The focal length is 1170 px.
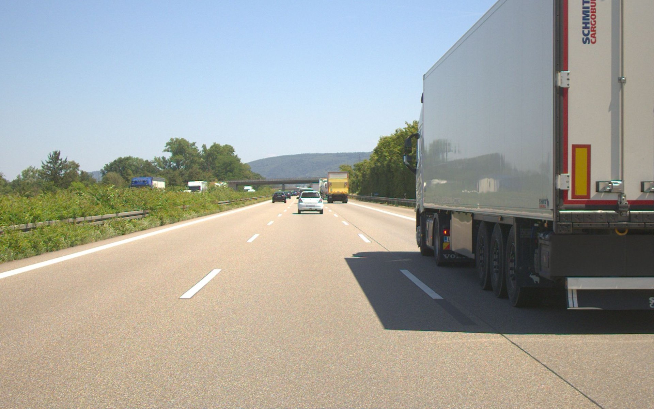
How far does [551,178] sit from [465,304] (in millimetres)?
3489

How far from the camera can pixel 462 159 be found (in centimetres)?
2061

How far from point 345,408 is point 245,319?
5.68 m

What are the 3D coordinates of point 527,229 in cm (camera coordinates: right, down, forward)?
(260, 37, 1499)

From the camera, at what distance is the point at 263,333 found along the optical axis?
12.3 metres

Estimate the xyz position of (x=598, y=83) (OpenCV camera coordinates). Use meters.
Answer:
(2.46, -1.04, 10.51)

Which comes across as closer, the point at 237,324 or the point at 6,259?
the point at 237,324

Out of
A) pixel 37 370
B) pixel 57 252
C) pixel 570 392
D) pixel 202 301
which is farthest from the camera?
pixel 57 252

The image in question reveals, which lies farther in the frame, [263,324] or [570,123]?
[263,324]

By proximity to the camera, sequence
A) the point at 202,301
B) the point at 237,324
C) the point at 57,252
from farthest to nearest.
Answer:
the point at 57,252, the point at 202,301, the point at 237,324

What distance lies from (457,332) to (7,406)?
18.5 ft

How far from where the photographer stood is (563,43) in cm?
1091

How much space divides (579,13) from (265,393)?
16.5ft

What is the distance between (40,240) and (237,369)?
58.4 ft

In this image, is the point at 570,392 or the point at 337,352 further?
the point at 337,352

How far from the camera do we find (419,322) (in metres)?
13.4

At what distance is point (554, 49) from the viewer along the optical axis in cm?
1250

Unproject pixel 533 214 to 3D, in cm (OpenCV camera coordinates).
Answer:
(244, 17, 1366)

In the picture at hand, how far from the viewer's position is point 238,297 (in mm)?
16511

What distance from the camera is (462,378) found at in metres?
9.45

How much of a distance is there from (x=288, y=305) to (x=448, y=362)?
210 inches

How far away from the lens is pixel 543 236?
44.3 feet

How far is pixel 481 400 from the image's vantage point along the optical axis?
850 cm
